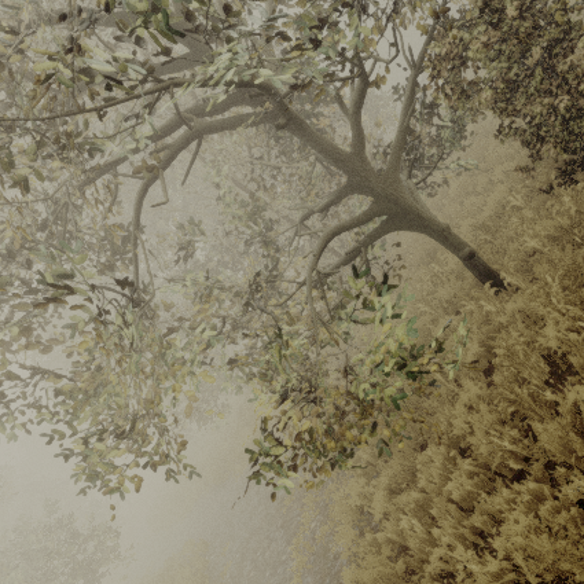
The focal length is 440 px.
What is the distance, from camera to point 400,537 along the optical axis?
16.2 feet

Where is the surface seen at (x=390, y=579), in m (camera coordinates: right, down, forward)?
(1.12, 3.25, 4.59)

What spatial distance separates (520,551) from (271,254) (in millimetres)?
6110

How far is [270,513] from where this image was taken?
1000 cm

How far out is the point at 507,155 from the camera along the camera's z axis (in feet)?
31.3

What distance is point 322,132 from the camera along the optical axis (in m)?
8.85

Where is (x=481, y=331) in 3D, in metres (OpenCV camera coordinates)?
(2.89, 0.61, 6.36)

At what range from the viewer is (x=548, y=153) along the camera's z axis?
18.1 feet

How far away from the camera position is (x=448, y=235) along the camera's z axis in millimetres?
6087

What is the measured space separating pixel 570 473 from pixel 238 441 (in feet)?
49.8

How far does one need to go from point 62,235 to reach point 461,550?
584 cm

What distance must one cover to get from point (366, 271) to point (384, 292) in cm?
29

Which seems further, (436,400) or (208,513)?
(208,513)

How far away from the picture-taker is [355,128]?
579 centimetres

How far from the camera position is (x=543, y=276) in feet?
15.8

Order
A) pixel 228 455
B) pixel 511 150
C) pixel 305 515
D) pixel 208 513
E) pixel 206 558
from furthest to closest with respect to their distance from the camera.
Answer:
pixel 228 455
pixel 208 513
pixel 206 558
pixel 511 150
pixel 305 515

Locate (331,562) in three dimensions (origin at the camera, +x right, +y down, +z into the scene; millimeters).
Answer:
(616, 4134, 6307)

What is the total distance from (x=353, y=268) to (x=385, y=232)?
2.63m

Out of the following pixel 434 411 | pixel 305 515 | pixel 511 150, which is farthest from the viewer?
pixel 511 150

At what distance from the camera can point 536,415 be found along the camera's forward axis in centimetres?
409

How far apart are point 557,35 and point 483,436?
15.0ft

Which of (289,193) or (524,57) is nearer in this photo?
(524,57)

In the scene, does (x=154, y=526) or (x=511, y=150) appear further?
(x=154, y=526)
